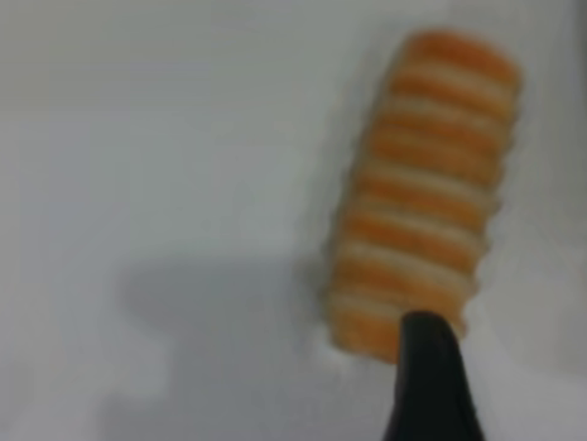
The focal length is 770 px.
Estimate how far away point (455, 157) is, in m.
0.326
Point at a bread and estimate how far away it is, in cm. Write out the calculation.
Location: (410, 245)
Opposite edges: (350, 178), (491, 214)
Size in the image = √((491 - 350)² + (214 - 178)²) = 146 px
Physical size ≈ 6.2 cm
Depth = focal length × physical size / size in the image = 770 × 6.2 / 146 = 32.7 cm
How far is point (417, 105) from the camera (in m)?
0.334
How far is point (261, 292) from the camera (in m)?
0.349
